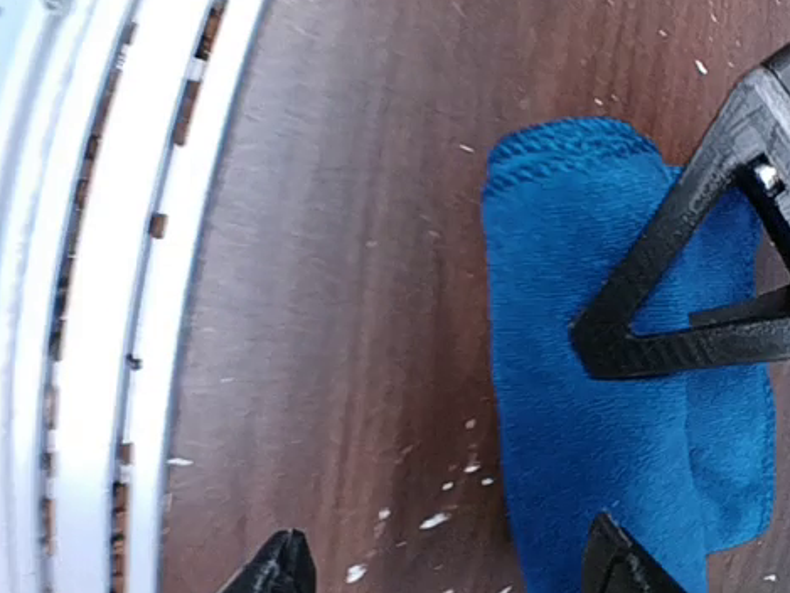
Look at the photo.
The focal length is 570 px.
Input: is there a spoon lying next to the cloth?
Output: no, there's no spoon in view.
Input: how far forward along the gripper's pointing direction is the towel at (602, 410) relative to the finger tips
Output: 4.7 cm
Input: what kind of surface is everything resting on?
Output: a scuffed, dark brown wood-look surface
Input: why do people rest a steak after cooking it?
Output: so it keeps more of its juices
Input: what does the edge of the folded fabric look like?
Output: it has a stitched hem running along it.
